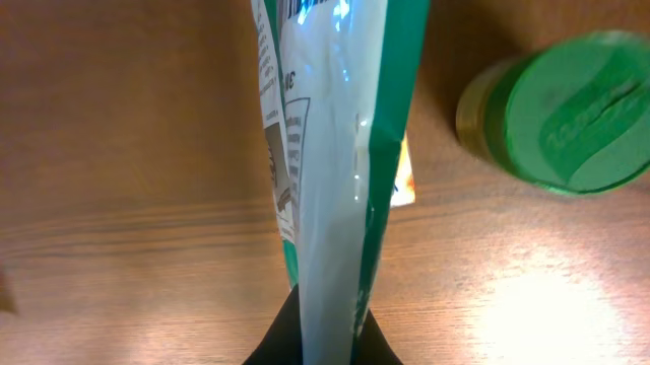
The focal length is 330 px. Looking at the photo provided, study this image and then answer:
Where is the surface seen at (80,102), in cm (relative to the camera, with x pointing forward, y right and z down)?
(27.2, -20.1, -6.6)

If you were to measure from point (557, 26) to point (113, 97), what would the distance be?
0.33 m

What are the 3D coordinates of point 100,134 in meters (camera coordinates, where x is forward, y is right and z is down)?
(0.274, -0.186, -0.040)

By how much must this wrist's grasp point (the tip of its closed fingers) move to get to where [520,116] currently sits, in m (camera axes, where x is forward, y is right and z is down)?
(0.041, 0.083, -0.062)

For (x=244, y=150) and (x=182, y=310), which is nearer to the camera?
(x=244, y=150)

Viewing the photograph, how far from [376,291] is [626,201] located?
0.19 meters

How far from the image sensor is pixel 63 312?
0.31 metres

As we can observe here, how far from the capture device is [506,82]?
0.470 ft

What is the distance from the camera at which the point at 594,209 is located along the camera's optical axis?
22.9 cm

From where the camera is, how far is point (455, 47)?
0.735 ft

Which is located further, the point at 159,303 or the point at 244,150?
the point at 159,303

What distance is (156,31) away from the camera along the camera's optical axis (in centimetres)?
25.3

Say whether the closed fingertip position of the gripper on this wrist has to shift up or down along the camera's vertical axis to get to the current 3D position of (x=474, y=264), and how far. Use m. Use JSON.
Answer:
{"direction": "down", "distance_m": 0.028}

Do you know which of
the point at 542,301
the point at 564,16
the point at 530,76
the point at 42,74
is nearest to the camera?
the point at 530,76

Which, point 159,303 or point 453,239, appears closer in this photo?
point 453,239

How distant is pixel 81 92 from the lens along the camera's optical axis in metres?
0.27

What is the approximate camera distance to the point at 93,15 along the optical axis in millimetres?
258

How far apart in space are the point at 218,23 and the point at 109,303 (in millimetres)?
267

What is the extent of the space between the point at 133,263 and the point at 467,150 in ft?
0.96

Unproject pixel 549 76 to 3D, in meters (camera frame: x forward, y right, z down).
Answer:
(0.130, 0.091, -0.042)

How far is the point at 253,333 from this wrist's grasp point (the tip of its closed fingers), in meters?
0.22

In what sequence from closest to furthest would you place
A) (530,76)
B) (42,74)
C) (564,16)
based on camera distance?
1. (530,76)
2. (564,16)
3. (42,74)

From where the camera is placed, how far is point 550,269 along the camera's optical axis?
239 millimetres

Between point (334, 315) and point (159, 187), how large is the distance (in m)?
0.25

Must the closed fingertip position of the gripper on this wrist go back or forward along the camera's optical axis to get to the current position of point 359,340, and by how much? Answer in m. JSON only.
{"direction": "back", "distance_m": 0.032}

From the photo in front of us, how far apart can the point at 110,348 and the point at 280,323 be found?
1.104ft

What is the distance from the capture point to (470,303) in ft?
0.83
